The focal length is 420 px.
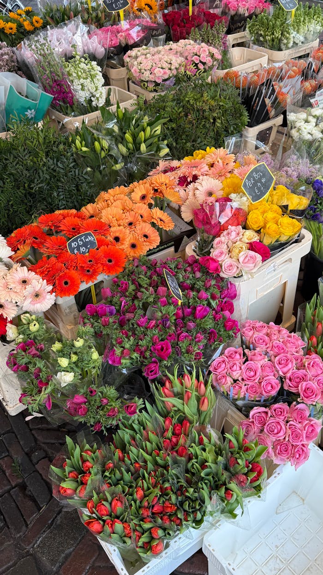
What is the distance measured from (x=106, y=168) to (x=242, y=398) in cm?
130

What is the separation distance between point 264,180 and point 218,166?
0.28m

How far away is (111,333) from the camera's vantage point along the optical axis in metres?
1.49

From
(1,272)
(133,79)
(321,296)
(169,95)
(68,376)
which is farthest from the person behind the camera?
(133,79)

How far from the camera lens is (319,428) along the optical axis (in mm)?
1467

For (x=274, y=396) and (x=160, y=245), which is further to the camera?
(x=160, y=245)

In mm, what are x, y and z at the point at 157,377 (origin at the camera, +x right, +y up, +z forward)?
(-17, -354, 1637)

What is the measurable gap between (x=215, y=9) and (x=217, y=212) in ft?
10.3

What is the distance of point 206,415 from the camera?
146cm

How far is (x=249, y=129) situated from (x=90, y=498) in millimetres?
2290

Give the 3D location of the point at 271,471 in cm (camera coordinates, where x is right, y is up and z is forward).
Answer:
(41, -69, 156)

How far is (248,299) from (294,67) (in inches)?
80.1

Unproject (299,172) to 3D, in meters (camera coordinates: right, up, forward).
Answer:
(0.75, 0.62, 2.25)

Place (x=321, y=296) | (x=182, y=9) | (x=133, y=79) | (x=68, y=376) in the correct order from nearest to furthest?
(x=68, y=376)
(x=321, y=296)
(x=133, y=79)
(x=182, y=9)

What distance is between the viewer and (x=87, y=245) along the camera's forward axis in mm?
1662

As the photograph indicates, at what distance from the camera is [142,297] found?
1.58m

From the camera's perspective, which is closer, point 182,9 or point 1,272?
point 1,272

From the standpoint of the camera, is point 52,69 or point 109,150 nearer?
point 109,150

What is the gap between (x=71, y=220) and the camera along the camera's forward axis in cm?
176

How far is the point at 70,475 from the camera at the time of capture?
1310 millimetres

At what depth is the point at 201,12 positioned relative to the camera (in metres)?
3.55

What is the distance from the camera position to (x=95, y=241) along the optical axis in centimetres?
167

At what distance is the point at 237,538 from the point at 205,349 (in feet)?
2.18
